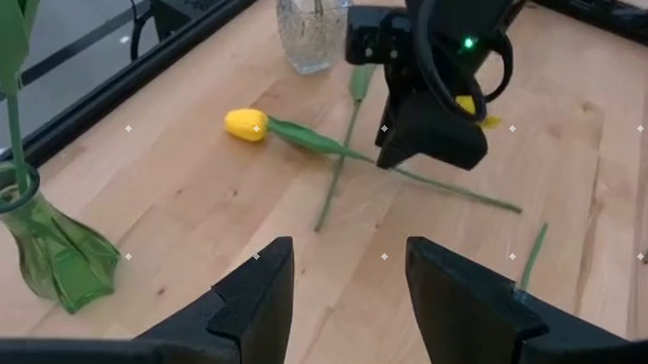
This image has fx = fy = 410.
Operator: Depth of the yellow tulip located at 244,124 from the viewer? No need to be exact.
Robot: 16 in
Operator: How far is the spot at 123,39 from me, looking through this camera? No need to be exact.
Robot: 70 in
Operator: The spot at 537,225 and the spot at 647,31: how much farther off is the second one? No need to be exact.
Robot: 9 in
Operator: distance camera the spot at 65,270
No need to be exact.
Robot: 11 in
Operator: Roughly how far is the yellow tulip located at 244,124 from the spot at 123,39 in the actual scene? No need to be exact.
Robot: 66 in
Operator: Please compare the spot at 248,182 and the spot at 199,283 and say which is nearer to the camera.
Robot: the spot at 199,283
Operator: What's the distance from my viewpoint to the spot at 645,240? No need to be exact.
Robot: 17 in
